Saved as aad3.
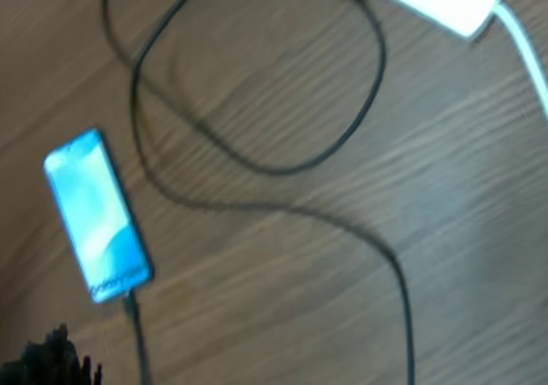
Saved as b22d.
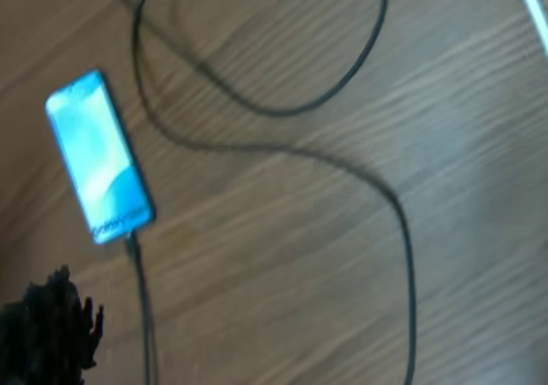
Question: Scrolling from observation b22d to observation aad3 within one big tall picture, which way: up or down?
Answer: Up

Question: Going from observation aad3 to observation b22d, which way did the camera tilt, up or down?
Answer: Down

